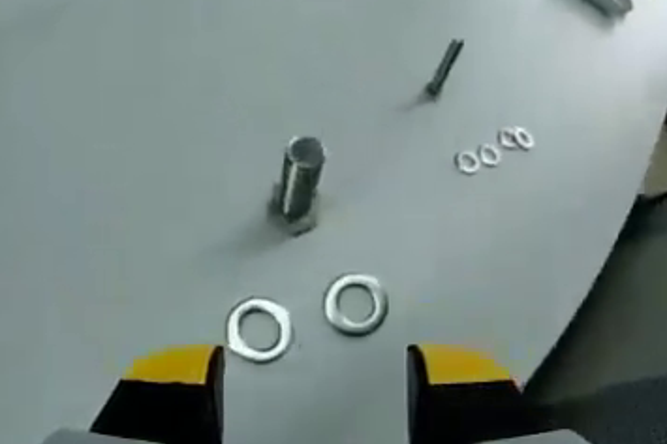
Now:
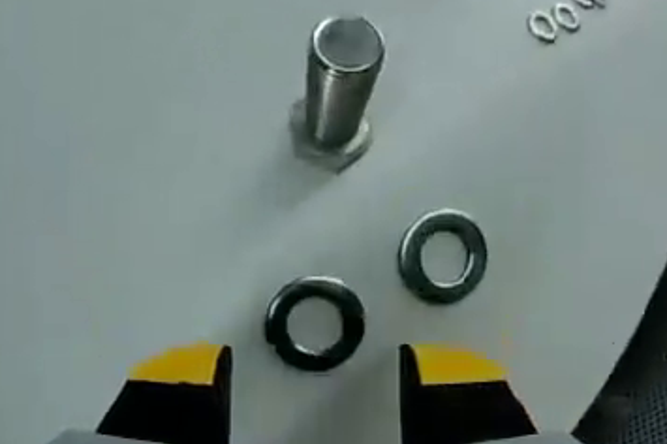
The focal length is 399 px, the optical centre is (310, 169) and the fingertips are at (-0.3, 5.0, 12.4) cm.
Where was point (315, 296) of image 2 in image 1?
[260, 313]
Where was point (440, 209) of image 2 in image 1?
[358, 273]
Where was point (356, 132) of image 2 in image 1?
[307, 210]
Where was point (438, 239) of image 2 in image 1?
[352, 292]
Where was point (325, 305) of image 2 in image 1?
[267, 320]
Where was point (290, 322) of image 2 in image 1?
[241, 328]
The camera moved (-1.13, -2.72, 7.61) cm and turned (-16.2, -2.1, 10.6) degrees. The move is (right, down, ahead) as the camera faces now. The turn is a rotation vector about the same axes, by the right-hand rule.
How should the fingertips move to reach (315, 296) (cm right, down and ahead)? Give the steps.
Same point in image 1: (260, 313)
Lens distortion: small
With the camera's turn undone = (260, 313) rotated by (16.2, 2.1, -10.6) degrees = (293, 200)
Shift in y = 200 - 296 = -96 px
Pixels from centre = 200 - 169 = 31 px
Depth = (focal length × move down - pixels from centre × move ahead) / shift = (399 × (-2.72) - 31 × 7.61) / (-96) = (-1085.28 - 235.91) / (-96) = -1321.19 / (-96) = 13.8 cm
Right of the camera ≈ 0.2 cm
Down from the camera ≈ 4.6 cm
Offset = (right, down, depth) - fingertips = (0.2, 4.6, 13.8) - (-0.3, 5.0, 12.4) = (0.5, -0.4, 1.4) cm
Between the fingers? maybe
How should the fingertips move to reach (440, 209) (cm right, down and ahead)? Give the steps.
Same point in image 1: (358, 273)
Lens distortion: small
With the camera's turn undone = (358, 273) rotated by (16.2, 2.1, -10.6) degrees = (379, 147)
Shift in y = 147 - 209 = -62 px
Pixels from centre = 147 - 169 = -22 px
Depth = (focal length × move down - pixels from centre × move ahead) / shift = (399 × (-2.72) - (-22) × 7.61) / (-62) = (-1085.28 - (-167.42)) / (-62) = -917.86 / (-62) = 14.8 cm
Right of the camera ≈ 5.1 cm
Down from the camera ≈ 1.5 cm
Offset = (right, down, depth) - fingertips = (5.1, 1.5, 14.8) - (-0.3, 5.0, 12.4) = (5.4, -3.5, 2.4) cm
Between the fingers? no
